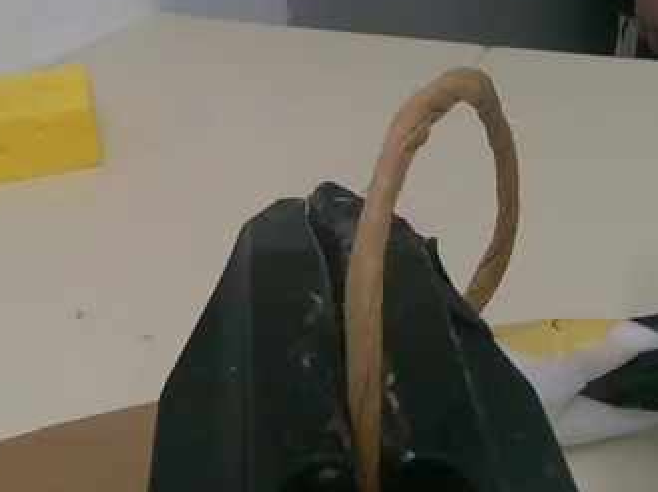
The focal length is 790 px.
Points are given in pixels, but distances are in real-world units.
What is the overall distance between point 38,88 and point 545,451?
558mm

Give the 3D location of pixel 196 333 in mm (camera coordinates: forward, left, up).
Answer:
(70, 12, -8)

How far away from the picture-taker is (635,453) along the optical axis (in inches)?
12.67

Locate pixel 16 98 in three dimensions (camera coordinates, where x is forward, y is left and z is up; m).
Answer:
(0.536, 0.222, 0.105)

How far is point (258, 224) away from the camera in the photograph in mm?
81

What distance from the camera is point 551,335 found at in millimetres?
309

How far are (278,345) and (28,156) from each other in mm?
511

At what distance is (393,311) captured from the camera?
0.07 metres

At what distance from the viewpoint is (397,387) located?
63mm

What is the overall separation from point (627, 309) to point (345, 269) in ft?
1.13

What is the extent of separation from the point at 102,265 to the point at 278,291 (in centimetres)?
40.3

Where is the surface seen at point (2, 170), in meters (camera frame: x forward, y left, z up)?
(0.526, 0.226, 0.052)

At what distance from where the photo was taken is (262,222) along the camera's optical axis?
8.1 centimetres

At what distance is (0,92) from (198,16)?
1.240 ft

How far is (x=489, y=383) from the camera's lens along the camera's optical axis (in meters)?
0.07

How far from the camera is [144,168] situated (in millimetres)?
544

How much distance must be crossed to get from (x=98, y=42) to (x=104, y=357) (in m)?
0.47

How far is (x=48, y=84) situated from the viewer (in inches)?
21.95
